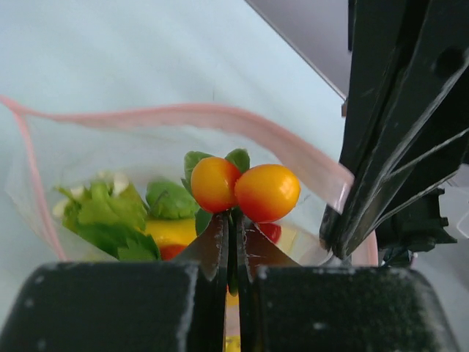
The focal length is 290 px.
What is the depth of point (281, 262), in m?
0.078
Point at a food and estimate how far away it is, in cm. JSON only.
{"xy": [267, 190], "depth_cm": 11.1}
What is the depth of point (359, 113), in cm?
11.4
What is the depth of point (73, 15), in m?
0.432
